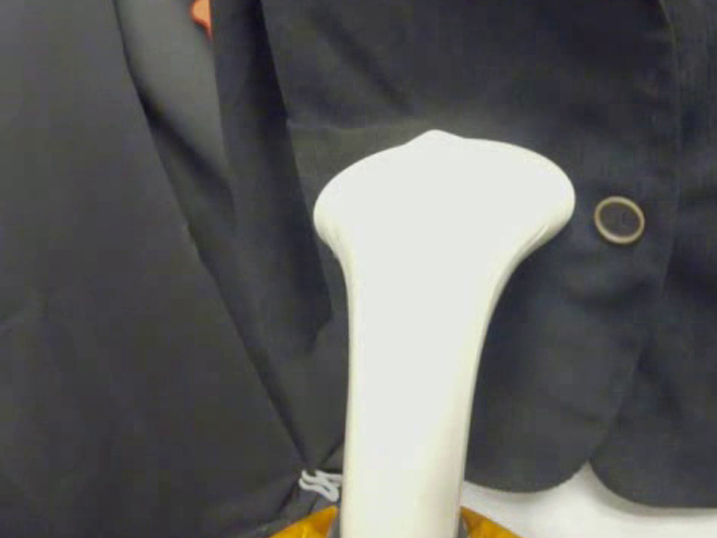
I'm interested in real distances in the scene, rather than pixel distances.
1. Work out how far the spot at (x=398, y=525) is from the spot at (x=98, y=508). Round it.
roughly 1.14 m
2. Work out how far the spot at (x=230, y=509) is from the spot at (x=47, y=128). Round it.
roughly 1.17 m
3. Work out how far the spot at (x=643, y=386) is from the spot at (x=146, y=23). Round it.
roughly 0.93 m
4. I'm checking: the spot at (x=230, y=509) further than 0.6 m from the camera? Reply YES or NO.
YES.
